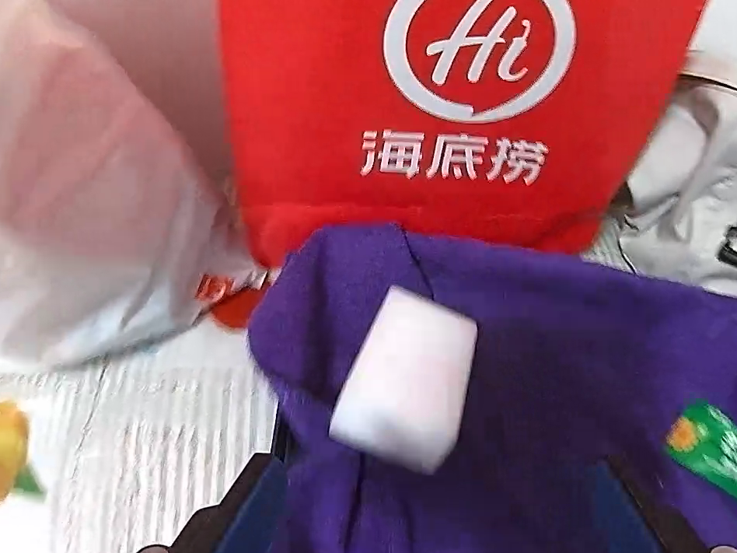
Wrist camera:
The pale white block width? 55 millimetres
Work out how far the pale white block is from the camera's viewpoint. 200 millimetres
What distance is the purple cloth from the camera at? 284 millimetres
